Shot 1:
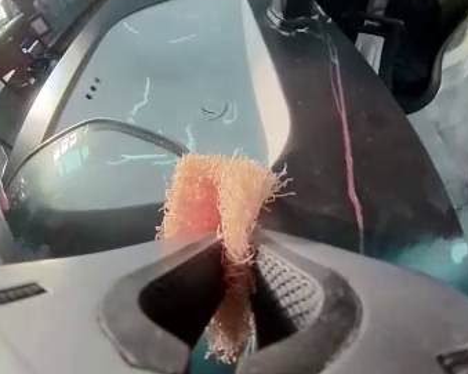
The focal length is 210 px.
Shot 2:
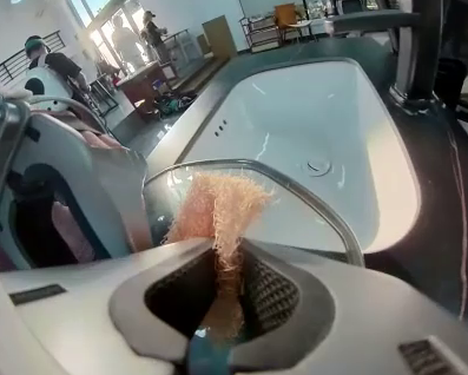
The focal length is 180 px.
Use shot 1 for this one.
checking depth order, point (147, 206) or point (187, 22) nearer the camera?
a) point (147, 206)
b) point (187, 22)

a) point (147, 206)

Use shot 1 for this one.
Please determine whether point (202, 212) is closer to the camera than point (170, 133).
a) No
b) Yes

b) Yes

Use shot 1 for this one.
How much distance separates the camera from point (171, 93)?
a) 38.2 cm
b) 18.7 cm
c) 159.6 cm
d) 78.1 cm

a) 38.2 cm

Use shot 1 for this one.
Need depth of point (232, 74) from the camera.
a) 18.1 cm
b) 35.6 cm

b) 35.6 cm

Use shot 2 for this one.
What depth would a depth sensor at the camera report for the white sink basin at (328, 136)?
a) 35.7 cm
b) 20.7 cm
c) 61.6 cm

a) 35.7 cm

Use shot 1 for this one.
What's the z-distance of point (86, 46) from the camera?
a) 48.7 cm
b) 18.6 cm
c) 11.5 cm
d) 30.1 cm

d) 30.1 cm

